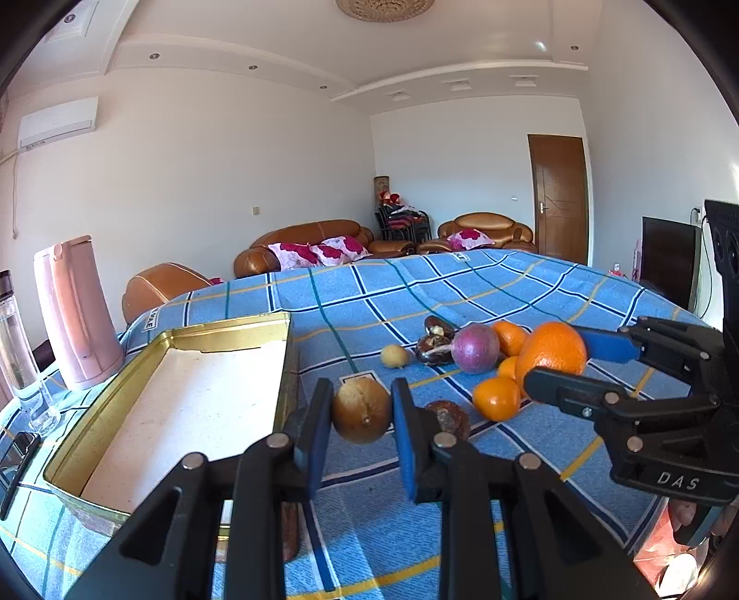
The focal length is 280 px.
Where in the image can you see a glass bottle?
(18, 351)

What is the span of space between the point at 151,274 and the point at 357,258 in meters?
2.163

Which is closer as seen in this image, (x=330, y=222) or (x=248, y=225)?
(x=248, y=225)

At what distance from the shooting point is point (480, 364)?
9.69 inches

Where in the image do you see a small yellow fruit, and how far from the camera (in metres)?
(394, 356), 0.289 metres

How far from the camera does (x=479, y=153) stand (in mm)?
3482

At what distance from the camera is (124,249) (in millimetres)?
1675

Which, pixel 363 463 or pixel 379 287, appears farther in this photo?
pixel 379 287

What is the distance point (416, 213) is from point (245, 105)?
283.1cm

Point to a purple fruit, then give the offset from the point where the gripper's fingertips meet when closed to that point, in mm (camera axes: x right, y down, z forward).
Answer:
(475, 349), offset (107, -3, 116)

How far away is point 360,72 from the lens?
266.4 cm

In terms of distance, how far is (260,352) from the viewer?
1.131ft

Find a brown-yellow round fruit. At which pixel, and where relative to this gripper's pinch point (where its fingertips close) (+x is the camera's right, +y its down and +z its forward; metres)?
(361, 411), offset (0.000, 0.001, -0.029)

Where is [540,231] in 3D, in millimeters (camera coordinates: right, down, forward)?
(2677, -1265, 3473)

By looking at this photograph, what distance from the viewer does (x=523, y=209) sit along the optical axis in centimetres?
345.9

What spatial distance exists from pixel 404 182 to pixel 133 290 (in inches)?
164.11

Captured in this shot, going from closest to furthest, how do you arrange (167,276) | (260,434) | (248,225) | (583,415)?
(583,415) → (260,434) → (167,276) → (248,225)

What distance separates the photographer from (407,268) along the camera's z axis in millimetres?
524

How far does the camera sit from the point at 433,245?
3438mm

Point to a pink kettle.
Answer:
(75,311)

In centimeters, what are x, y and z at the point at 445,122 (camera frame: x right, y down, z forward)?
(131.8, -303.9, 353.4)

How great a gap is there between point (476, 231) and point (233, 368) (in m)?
3.603

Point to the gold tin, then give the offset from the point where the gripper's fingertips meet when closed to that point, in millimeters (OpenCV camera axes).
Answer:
(216, 329), offset (-193, -16, 211)
